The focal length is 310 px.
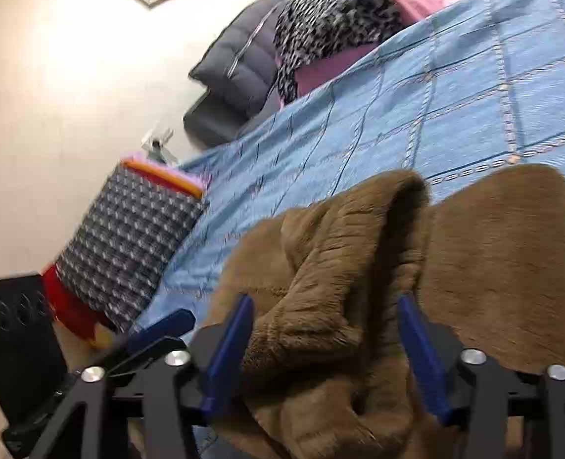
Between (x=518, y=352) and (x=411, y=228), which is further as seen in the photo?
(x=411, y=228)

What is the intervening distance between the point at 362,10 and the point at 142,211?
0.955 m

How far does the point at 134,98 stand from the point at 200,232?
0.997m

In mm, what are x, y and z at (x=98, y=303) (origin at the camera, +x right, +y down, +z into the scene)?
(-518, 204, 715)

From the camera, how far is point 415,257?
0.157 metres

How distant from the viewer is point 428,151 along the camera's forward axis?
31.3 cm

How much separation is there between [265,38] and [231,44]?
0.327 metres

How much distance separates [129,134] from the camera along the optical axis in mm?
1272

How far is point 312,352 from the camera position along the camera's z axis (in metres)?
0.134

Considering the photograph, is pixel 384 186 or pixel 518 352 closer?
pixel 518 352

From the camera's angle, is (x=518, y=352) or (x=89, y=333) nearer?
(x=518, y=352)

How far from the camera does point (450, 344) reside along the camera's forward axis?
82 mm

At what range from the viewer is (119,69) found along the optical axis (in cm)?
128.3

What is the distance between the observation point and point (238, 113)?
151.5 centimetres

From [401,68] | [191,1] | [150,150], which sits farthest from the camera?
[191,1]

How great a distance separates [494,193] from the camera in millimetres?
144

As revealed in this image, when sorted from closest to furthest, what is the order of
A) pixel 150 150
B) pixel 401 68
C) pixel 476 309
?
pixel 476 309 < pixel 401 68 < pixel 150 150

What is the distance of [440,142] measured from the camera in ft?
1.005

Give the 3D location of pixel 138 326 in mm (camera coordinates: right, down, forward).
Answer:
(-361, 237, 663)

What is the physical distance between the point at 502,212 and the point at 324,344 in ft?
0.390

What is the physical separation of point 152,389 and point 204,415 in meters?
0.016

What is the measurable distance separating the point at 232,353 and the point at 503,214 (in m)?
0.151

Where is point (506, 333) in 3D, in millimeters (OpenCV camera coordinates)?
(98, 48, 103)
